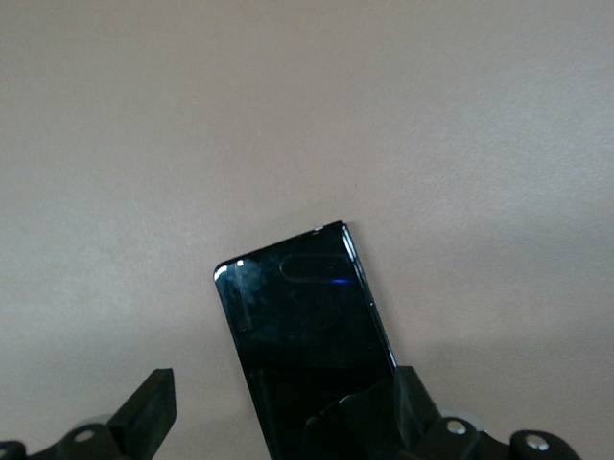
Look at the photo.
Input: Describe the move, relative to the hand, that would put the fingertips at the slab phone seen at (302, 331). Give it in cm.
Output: 0.7 cm right, 1.4 cm up, 1.5 cm forward.
